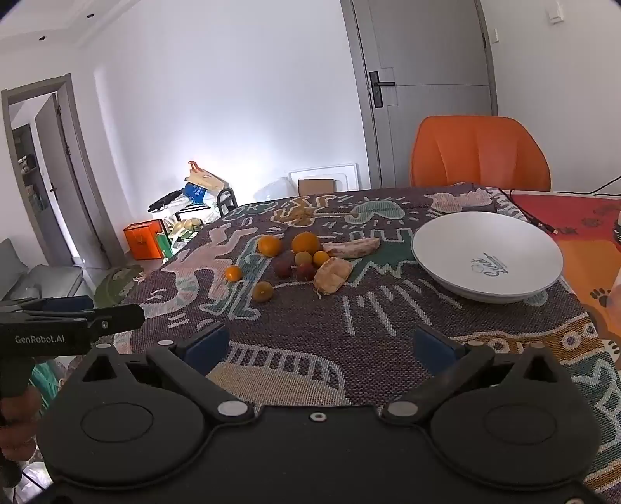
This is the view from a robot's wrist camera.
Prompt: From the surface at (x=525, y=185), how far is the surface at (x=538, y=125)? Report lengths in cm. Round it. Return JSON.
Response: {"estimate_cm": 60}

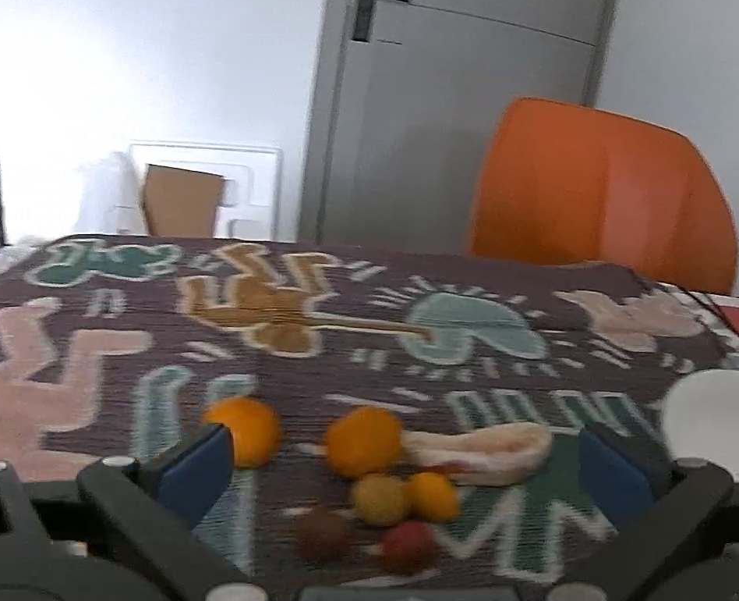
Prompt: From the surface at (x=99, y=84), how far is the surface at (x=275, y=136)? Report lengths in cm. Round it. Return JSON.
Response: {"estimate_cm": 57}

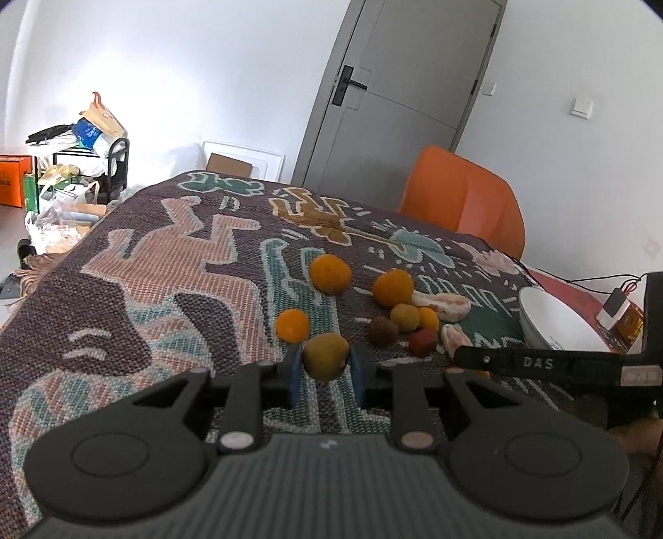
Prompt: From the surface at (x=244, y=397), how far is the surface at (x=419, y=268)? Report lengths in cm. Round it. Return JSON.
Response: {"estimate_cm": 35}

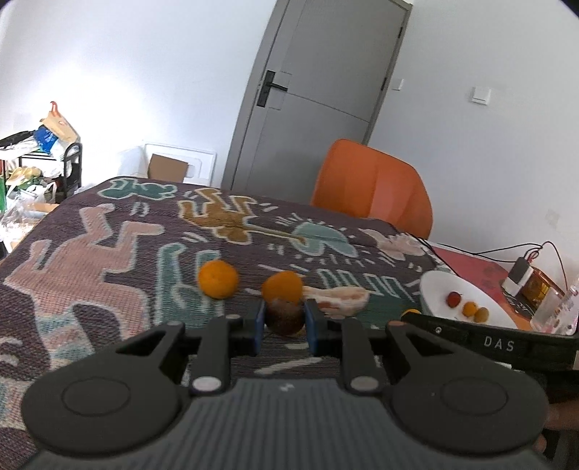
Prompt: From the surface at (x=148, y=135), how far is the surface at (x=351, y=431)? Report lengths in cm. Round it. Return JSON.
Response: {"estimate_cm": 173}

